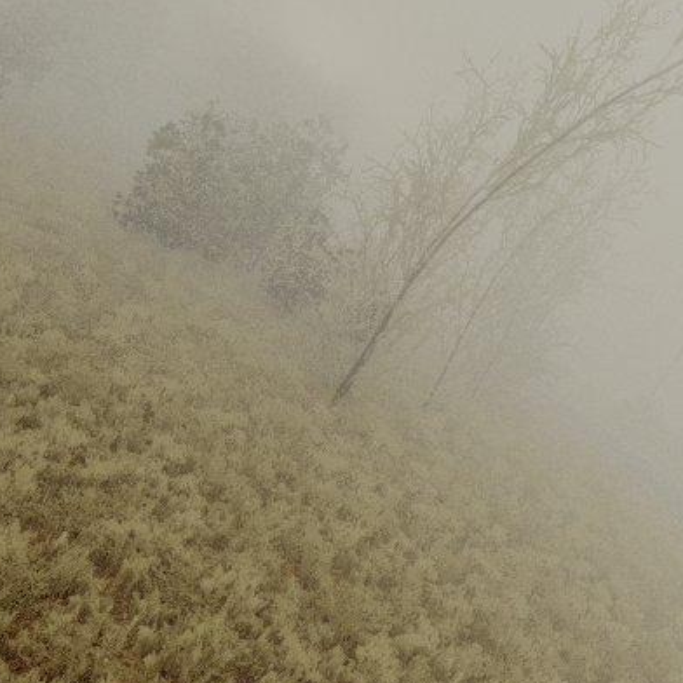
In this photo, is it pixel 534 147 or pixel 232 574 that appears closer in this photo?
pixel 232 574

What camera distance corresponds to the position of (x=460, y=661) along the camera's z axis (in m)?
7.16

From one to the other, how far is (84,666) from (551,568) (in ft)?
30.6

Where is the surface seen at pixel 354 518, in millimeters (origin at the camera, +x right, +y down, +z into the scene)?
(267, 2924, 9239)

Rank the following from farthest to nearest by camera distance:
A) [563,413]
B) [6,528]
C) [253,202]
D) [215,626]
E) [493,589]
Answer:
[563,413], [253,202], [493,589], [6,528], [215,626]

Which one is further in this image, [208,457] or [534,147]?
[534,147]

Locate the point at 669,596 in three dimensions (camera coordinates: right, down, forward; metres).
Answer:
(8.37, 6.51, 13.12)

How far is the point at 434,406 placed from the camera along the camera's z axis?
19313mm

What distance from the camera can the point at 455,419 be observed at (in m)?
18.7

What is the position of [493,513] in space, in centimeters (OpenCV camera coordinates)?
(363, 404, 1270)

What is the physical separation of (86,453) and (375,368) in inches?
511

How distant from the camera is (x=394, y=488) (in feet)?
36.7

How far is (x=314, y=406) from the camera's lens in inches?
502

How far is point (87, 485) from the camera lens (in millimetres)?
7422

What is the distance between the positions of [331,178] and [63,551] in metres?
23.7

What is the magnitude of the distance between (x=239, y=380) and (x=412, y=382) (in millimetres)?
9574

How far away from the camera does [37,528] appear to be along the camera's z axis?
670cm

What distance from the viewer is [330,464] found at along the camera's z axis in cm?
1032

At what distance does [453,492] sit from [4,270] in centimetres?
1030

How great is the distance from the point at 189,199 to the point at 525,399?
66.1 feet

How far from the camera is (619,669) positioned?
859 centimetres

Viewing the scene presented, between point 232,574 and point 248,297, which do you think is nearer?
point 232,574

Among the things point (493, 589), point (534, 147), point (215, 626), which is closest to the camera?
point (215, 626)
